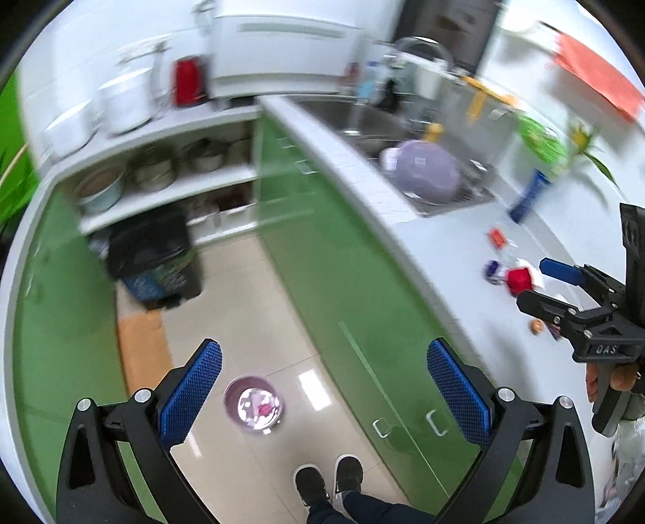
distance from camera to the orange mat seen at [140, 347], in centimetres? 91.5 centimetres
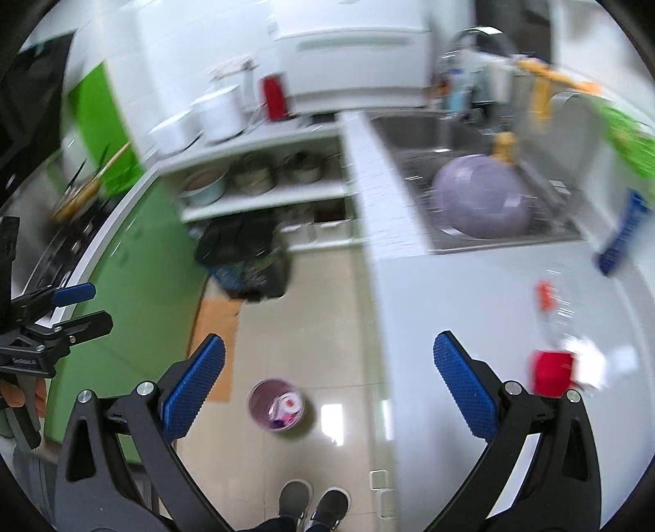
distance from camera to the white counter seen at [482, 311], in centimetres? 27.6 centimetres
